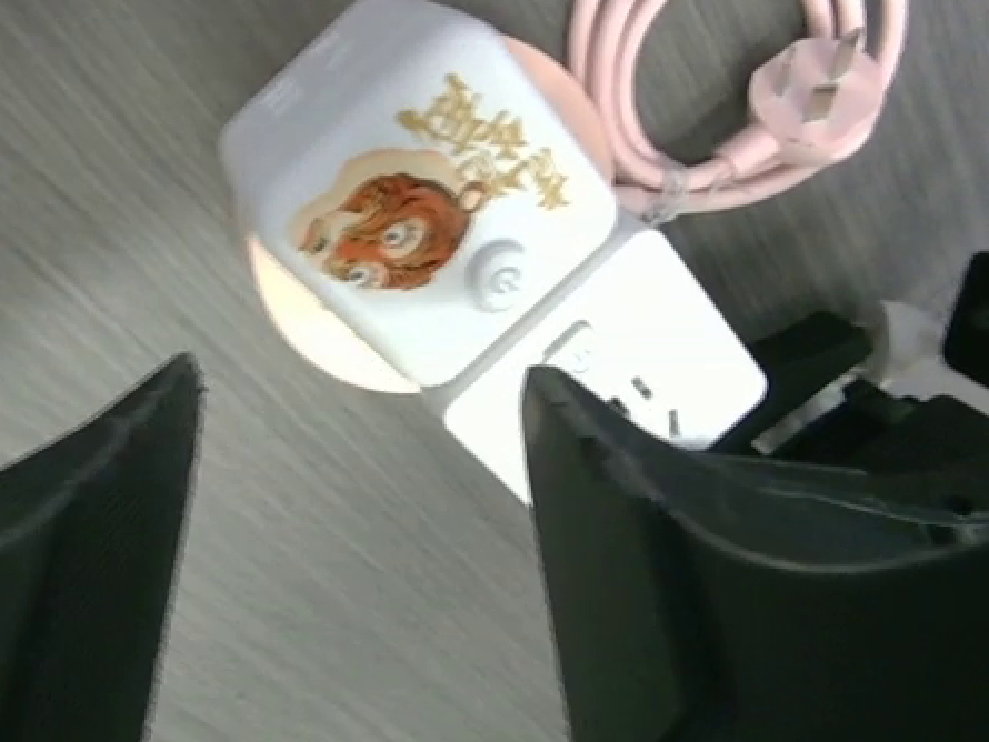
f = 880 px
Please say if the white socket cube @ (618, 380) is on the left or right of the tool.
Right.
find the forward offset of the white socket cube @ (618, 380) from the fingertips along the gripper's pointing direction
0.8 inches.
